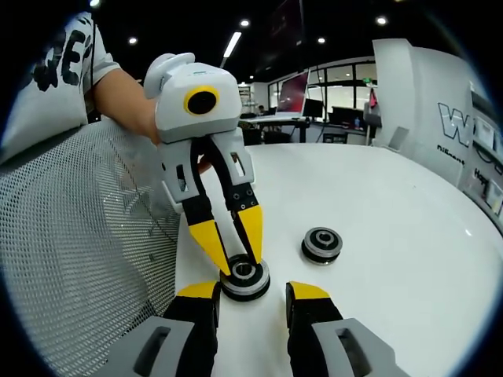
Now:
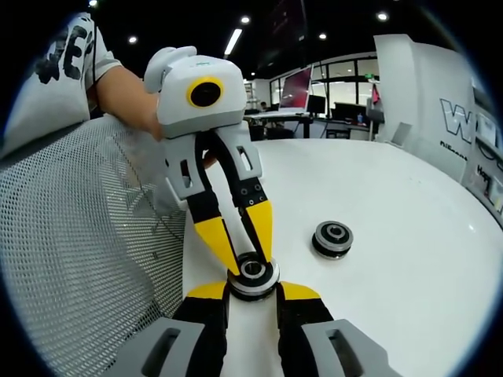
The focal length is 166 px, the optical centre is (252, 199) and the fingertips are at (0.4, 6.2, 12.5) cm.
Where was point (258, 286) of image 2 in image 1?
[249, 286]
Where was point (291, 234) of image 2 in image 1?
[282, 239]
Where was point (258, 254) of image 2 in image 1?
[249, 256]
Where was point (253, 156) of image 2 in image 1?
[246, 162]
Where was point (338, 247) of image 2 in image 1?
[327, 253]
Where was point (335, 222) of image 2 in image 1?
[325, 228]
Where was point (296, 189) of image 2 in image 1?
[288, 194]
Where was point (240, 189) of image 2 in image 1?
[232, 194]
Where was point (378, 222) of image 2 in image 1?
[369, 228]
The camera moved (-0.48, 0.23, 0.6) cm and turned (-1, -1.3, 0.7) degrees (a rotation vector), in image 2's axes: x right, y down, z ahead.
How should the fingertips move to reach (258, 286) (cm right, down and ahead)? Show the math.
Match in image 1: (249, 286)
Lens distortion: small
Corrected for the turn = (249, 286) rotated by (1, 1.3, -0.7) degrees = (254, 282)
Shift in x = 254 - 258 = -4 px, too small to triangulate
Estimated depth ≈ 11.3 cm
Right of the camera ≈ 0.5 cm
Down from the camera ≈ 6.5 cm
From the fingertips = (right, down, depth) - fingertips = (0.5, 6.5, 11.3) - (0.4, 6.2, 12.5) = (0.1, 0.3, -1.2) cm
Between the fingers? yes
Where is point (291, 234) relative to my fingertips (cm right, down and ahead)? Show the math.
Match in image 1: (282, 239)
Lens distortion: small
Corrected for the turn = (282, 239) rotated by (1, 1.3, -0.7) degrees = (286, 236)
Shift in x = 286 - 291 = -5 px, too small to triangulate
Estimated depth ≈ 17.8 cm
Right of the camera = (x - centre x) × depth / focal length = (291 - 252) × 17.8 / 166 = 4.2 cm
Down from the camera = (y - centre y) × depth / focal length = (234 - 199) × 17.8 / 166 = 3.8 cm
From the fingertips = (right, down, depth) - fingertips = (4.2, 3.8, 17.8) - (0.4, 6.2, 12.5) = (3.8, -2.4, 5.3) cm
Between the fingers? no
